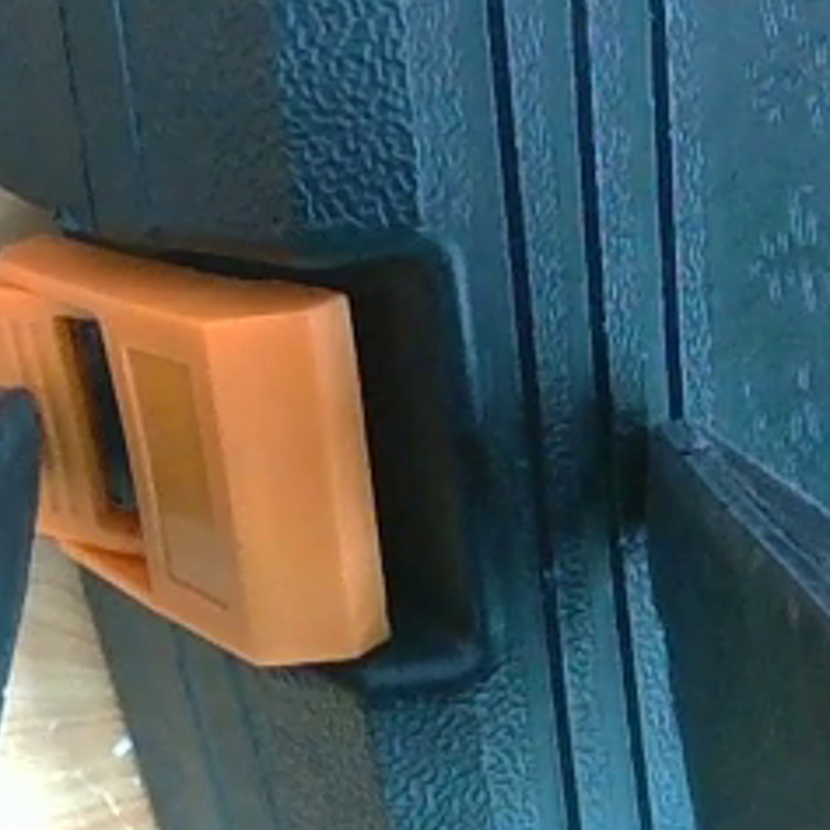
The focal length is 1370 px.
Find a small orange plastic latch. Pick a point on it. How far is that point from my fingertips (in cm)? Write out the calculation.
Where the fingertips would meet: pixel (336, 442), depth ≈ 14.9 cm
Small orange plastic latch: pixel (246, 537), depth ≈ 12.3 cm
Ahead = object depth - fingertip depth = 12.3 - 14.9 = -2.6 cm
Right of the fingertips ≈ -0.8 cm
Down from the fingertips ≈ 0.5 cm
Total distance = √(ahead² + right² + down²) = √((-2.6)² + (-0.8)² + 0.5²) = 2.8 cm
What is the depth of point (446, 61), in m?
0.114
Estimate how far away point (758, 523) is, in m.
0.109
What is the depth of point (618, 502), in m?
0.142
